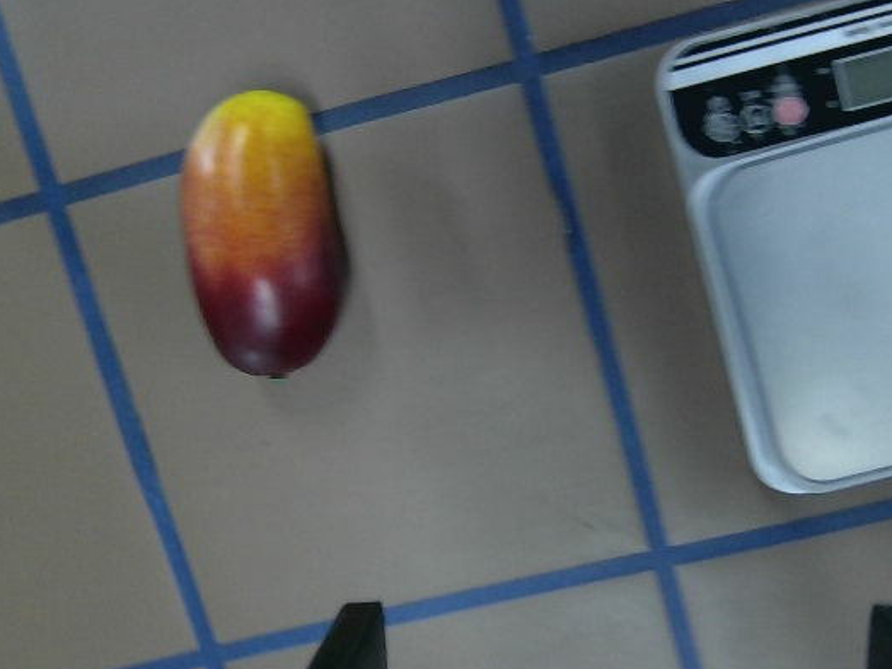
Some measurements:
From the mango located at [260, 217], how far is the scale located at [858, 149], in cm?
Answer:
24.9 centimeters
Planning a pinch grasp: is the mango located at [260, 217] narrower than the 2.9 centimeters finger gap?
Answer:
no
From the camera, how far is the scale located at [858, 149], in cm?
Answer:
33.2 centimeters
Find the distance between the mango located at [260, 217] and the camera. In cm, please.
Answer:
31.9 centimeters
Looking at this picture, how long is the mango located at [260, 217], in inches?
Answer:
4.5 inches
